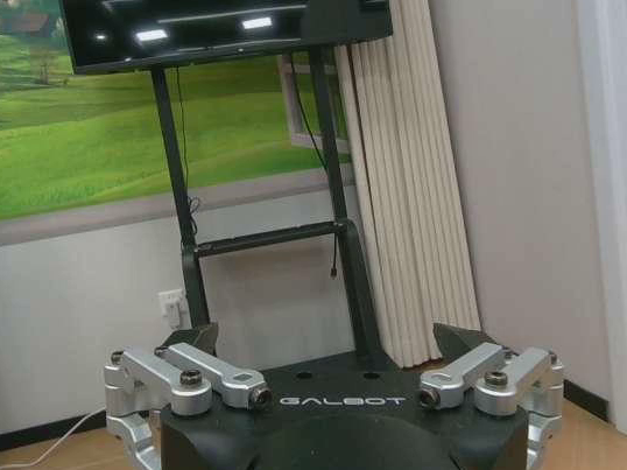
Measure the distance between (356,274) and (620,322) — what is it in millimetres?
703

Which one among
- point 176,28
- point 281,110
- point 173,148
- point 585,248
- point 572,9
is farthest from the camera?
point 281,110

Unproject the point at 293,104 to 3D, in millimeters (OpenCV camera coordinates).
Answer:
(-74, -472, 1642)

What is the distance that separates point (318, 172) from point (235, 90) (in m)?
0.414

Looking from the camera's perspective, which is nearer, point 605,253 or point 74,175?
point 605,253

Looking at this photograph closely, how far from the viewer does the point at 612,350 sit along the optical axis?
1142 millimetres

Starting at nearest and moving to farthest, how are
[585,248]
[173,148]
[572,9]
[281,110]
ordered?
[572,9], [585,248], [173,148], [281,110]

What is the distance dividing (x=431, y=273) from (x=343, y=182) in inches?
18.02

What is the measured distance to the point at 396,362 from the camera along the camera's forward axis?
164.5 cm

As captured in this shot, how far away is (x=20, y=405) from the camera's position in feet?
5.079

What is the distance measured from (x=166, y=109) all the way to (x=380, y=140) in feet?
2.356

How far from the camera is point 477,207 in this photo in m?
1.609

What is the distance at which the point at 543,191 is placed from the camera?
128.1 cm

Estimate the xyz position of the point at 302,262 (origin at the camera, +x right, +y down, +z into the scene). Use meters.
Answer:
(-0.041, 0.105, 1.706)

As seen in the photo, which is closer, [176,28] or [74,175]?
[176,28]

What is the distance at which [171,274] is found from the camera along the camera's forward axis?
5.281 ft

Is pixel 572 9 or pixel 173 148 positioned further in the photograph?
pixel 173 148

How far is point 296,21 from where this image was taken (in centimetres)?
137.1

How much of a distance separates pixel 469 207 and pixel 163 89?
1.123 meters

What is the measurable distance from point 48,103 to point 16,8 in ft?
1.010

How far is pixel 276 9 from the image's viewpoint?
1.356 m

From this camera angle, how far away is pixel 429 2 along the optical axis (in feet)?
5.292

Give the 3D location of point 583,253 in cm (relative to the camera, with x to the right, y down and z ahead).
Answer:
(70.1, 4.9, 119.0)
